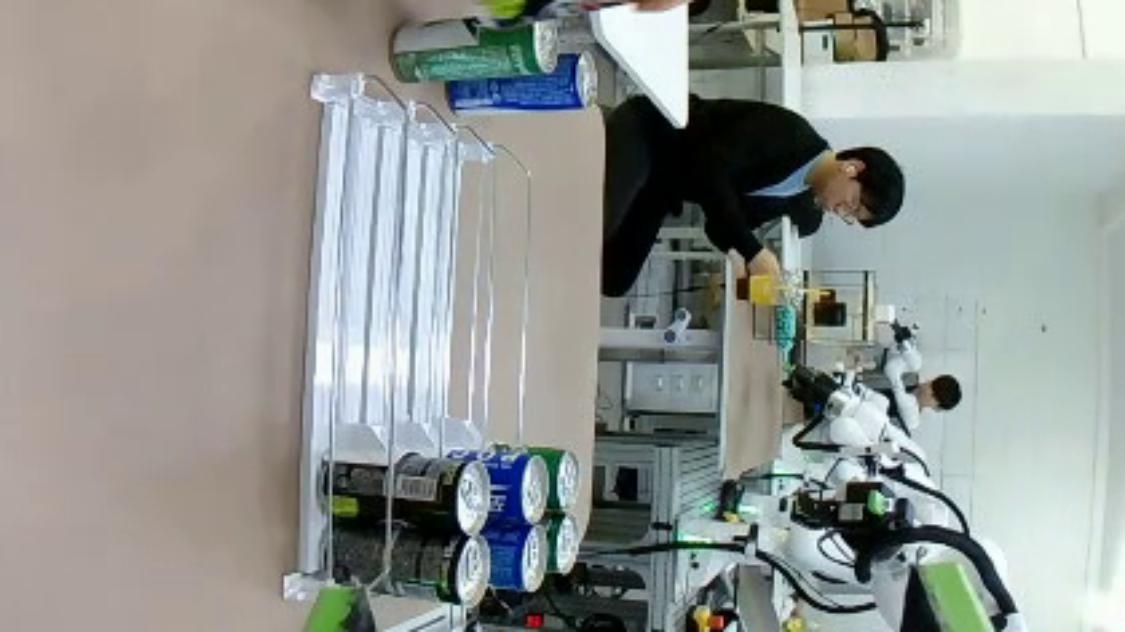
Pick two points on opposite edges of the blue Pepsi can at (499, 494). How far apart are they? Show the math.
Real span ≈ 5.6 cm
Endpoints: (499, 448), (499, 523)
Span in the image = 523 − 448 = 75 px
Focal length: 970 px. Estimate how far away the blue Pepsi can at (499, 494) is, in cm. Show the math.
Depth = focal length × real span / span in the image = 970 × 5.6 / 75 = 72.4 cm
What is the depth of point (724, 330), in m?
2.52
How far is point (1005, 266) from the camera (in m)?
5.02
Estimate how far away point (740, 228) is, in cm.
274.6
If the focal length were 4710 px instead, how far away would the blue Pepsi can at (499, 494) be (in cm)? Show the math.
Depth = focal length × real span / span in the image = 4710 × 5.6 / 75 = 351.7 cm
